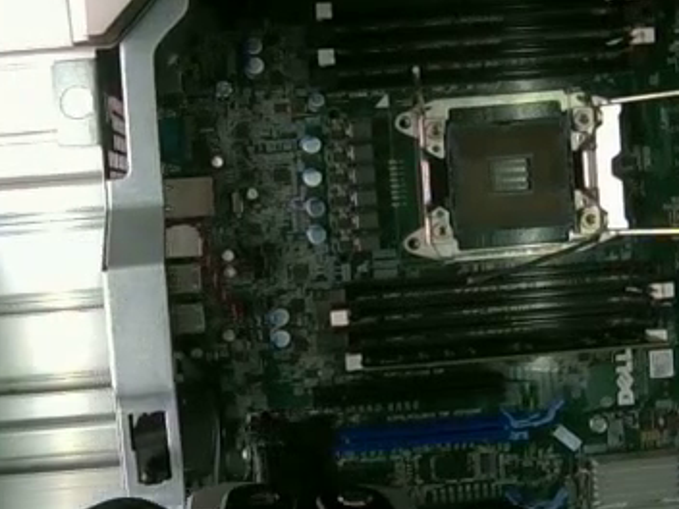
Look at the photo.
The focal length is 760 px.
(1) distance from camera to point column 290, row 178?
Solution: ~34.8 centimetres
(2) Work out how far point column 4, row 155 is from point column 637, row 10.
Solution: ~29.9 centimetres
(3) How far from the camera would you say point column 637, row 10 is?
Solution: ~35.0 centimetres
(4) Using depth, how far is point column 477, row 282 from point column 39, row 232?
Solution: ~20.9 centimetres
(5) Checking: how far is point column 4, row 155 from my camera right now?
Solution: ~34.8 centimetres
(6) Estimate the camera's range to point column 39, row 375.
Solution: ~35.8 centimetres
